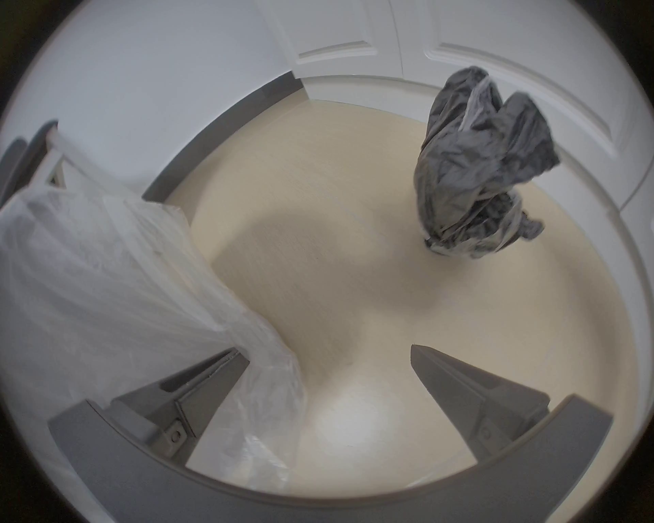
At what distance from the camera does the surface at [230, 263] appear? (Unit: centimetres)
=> ~27.7 cm
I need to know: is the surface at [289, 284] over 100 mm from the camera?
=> yes
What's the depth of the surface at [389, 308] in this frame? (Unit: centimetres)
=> ~18.0 cm
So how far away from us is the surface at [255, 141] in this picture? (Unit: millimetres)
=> ~443 mm
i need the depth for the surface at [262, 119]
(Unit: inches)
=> ~20.5 in
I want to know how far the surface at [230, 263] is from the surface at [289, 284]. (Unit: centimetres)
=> ~12.8 cm
